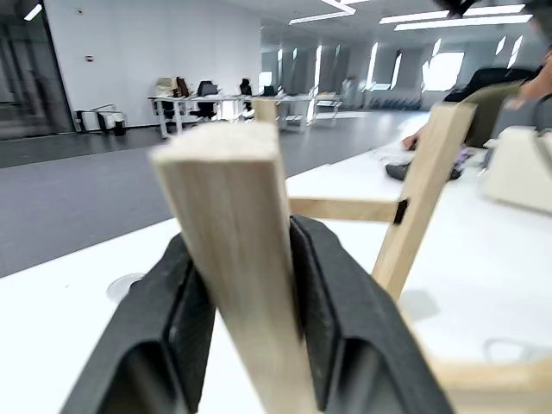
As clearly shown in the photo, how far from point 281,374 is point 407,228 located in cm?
16.9

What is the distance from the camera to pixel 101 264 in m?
0.361

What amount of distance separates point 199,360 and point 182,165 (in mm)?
49

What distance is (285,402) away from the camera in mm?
100

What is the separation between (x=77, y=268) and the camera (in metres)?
0.350

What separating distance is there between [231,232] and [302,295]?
0.086ft

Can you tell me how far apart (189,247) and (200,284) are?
0.035 feet

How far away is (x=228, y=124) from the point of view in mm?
71

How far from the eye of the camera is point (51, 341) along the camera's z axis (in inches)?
10.03

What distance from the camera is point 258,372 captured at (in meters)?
0.090

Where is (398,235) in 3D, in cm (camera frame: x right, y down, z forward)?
(10.4, 1.4, 21.8)

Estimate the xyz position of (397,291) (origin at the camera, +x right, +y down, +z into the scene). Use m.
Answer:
(0.112, 0.067, 0.238)

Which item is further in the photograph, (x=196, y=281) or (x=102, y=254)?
(x=102, y=254)

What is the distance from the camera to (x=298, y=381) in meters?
0.093

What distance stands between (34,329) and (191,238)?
32.2 centimetres

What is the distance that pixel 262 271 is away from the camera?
0.066 meters

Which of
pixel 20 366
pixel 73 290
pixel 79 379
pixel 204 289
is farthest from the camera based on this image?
pixel 73 290

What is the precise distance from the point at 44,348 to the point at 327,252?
31.6 cm

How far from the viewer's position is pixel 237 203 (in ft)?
0.187

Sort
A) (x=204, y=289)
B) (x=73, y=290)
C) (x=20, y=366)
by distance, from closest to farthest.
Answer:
1. (x=204, y=289)
2. (x=20, y=366)
3. (x=73, y=290)

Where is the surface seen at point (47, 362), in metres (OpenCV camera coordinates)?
(-0.206, 0.131, 0.234)

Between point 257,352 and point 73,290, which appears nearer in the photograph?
point 257,352

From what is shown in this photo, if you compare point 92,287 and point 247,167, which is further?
point 92,287
